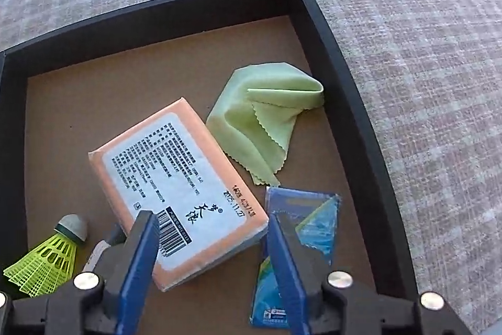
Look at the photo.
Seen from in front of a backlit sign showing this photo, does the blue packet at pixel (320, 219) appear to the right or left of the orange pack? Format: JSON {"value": "right"}
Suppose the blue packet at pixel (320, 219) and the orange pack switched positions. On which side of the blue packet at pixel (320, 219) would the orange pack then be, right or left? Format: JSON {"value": "right"}
